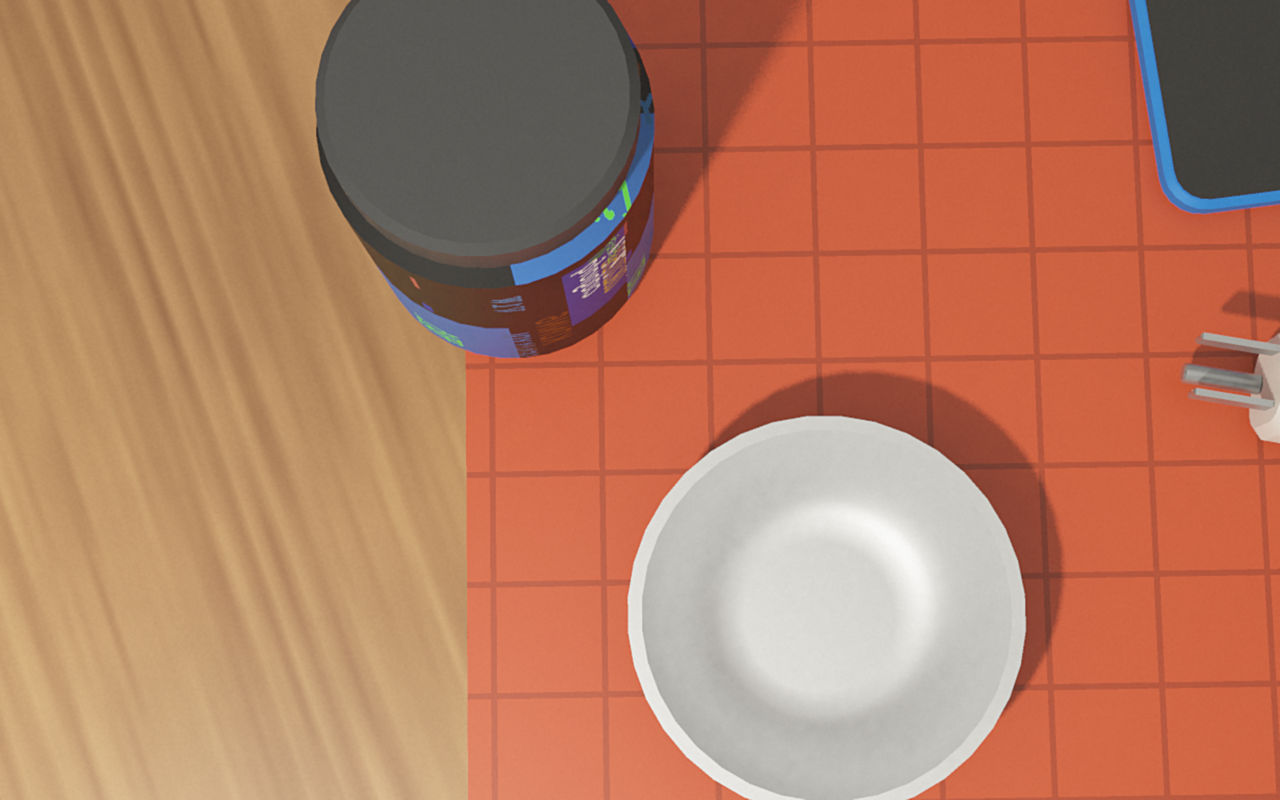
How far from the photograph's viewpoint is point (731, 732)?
0.473 meters

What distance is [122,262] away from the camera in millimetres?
501

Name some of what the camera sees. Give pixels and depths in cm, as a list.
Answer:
- jar (492, 163): 38.6 cm

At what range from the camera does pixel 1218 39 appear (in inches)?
19.61

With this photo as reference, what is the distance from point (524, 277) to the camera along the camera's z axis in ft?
1.322

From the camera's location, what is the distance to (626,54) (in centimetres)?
38.9

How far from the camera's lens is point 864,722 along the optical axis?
1.574ft

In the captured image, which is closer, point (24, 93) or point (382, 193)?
point (382, 193)

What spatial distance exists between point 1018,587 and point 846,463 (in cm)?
4.7

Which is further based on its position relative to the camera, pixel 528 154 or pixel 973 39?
pixel 973 39

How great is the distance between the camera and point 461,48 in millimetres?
389

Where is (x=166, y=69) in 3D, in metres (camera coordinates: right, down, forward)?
(-0.114, -0.079, 0.507)

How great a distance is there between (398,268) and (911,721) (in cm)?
16.0

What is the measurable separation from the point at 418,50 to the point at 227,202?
12.8 cm

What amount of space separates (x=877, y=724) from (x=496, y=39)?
184 millimetres

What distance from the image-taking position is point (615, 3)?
508 millimetres

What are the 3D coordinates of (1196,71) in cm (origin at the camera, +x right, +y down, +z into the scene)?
(13.1, -7.7, 49.7)
